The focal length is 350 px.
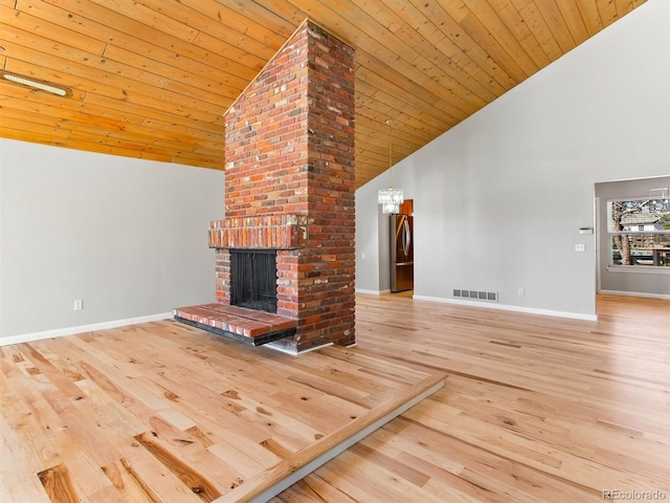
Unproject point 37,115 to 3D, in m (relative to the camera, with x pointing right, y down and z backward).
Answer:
(-3.09, -1.41, -3.68)

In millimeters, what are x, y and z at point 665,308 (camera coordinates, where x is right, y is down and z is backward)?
(5463, 944, -5867)

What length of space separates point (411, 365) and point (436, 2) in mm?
3476

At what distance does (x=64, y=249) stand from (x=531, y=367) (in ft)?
17.5

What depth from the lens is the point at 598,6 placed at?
4477 millimetres

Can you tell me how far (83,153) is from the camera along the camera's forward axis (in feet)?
14.6

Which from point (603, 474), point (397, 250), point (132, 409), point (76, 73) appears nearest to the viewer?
point (603, 474)

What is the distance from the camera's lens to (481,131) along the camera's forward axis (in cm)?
613

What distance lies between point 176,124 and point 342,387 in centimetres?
368

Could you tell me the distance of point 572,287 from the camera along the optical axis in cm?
527

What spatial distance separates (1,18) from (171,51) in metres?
1.18

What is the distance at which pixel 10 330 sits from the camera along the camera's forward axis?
157 inches

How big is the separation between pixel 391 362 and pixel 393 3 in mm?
3298

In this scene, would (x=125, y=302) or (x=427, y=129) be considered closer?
(x=125, y=302)

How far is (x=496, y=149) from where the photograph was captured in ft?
19.6

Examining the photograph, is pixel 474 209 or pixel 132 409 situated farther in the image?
pixel 474 209

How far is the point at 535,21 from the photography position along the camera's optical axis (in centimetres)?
427

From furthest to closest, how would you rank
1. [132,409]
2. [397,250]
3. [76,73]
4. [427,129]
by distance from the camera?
1. [397,250]
2. [427,129]
3. [76,73]
4. [132,409]

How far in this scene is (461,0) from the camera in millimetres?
3553

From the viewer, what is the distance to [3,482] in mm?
1599

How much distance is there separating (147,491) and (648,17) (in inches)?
285

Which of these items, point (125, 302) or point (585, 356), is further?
point (125, 302)

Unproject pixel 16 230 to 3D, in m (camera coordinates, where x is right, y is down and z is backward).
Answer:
(-3.61, -0.24, -4.01)
